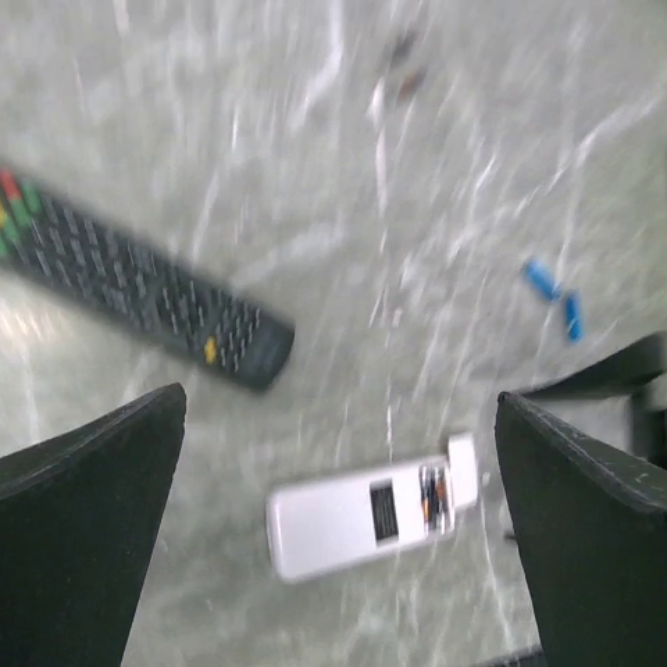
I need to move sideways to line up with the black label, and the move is 1.9 cm right.
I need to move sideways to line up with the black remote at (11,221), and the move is 17.1 cm left.
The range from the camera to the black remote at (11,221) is 27.0 cm.
